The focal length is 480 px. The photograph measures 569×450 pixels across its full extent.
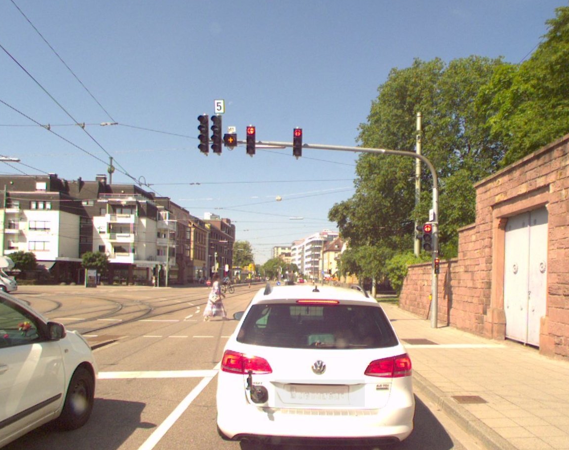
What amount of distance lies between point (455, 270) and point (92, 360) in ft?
39.2

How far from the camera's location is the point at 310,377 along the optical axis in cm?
360

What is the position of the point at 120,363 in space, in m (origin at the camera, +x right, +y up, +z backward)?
(-2.86, -2.42, -8.30)

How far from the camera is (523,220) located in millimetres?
10540

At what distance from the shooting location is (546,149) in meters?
9.07

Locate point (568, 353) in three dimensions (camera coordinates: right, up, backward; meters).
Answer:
(4.83, -2.16, -7.84)

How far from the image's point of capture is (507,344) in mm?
10312

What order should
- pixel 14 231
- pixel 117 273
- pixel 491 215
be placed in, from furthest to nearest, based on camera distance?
1. pixel 117 273
2. pixel 14 231
3. pixel 491 215

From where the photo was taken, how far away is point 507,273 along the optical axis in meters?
11.2

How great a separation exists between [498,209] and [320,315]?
30.0 feet

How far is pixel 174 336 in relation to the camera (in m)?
12.2

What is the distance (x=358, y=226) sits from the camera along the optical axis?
29.7 m

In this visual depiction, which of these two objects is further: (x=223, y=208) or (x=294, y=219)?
(x=294, y=219)

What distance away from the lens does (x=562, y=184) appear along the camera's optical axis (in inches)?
335

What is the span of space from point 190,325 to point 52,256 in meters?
58.4

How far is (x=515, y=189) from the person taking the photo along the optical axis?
10.3 m

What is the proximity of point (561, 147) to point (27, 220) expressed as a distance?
7023cm

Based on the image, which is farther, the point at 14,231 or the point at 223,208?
the point at 14,231

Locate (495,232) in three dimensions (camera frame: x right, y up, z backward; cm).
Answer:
(511, -22, -1153)

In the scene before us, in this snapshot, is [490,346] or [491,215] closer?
[490,346]

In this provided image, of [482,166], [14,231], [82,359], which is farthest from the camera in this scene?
[14,231]

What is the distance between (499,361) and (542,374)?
1288mm

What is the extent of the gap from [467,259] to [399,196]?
11.8 m
